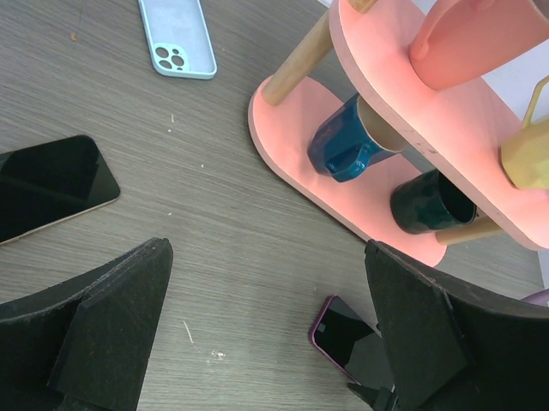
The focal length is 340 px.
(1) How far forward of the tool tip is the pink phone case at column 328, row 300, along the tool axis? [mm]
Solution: approx. 103 mm
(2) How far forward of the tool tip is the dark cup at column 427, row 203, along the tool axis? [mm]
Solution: approx. 210 mm
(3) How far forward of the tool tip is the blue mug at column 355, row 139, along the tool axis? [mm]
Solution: approx. 209 mm
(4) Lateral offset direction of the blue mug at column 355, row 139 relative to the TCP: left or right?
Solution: right
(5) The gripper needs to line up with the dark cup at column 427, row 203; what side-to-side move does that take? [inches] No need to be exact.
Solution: right 8 in
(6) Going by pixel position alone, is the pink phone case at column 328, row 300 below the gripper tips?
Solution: yes
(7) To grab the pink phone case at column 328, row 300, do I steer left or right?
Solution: right
